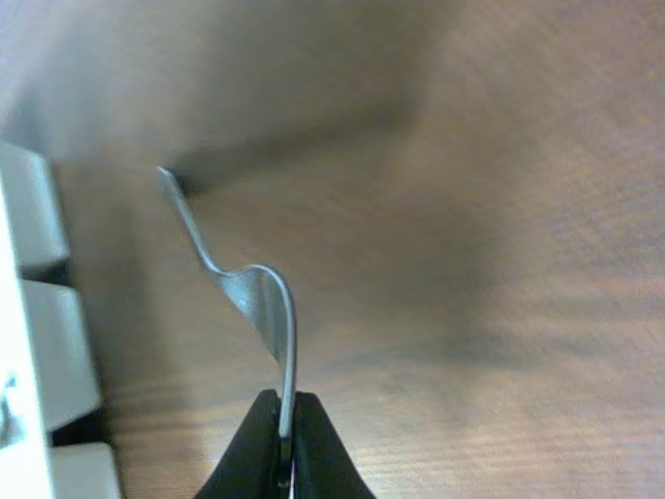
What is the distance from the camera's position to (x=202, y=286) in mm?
217

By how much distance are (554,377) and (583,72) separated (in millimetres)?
85

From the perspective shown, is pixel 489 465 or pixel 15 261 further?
pixel 15 261

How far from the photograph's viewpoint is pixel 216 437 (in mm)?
213

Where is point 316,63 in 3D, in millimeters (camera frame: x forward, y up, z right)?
(177, 74, -7)

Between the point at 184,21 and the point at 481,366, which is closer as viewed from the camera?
the point at 481,366

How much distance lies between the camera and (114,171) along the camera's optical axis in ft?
0.85

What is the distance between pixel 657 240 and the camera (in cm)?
12.2

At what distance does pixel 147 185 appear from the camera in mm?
241

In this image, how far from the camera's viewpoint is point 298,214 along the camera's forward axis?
18.4cm

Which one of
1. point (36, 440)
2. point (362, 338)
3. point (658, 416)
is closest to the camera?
point (658, 416)

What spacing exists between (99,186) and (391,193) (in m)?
0.20

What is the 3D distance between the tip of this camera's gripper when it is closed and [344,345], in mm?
80

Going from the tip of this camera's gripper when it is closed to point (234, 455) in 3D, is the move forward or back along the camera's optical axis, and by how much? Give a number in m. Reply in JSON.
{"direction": "back", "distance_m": 0.030}

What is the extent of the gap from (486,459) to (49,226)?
289 mm

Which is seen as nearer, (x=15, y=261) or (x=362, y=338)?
(x=362, y=338)

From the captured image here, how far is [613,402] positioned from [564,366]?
14 mm

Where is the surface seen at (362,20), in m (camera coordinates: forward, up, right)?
(0.166, 0.084, 0.011)

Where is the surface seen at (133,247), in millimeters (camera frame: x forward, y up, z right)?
(250, 1, -115)

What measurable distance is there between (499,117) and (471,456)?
0.350 ft

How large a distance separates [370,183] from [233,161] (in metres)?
0.07

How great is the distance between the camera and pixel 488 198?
5.66 inches

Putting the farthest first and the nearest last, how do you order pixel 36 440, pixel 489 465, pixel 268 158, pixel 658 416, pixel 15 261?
pixel 15 261
pixel 36 440
pixel 268 158
pixel 489 465
pixel 658 416

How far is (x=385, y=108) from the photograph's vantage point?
16.2 cm

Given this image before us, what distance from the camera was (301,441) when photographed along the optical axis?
0.230 feet

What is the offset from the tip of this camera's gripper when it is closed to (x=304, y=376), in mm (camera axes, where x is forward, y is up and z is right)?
(89, -17, -2)

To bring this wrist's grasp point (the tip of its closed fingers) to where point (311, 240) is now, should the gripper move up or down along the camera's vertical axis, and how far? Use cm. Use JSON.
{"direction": "up", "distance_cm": 3.8}
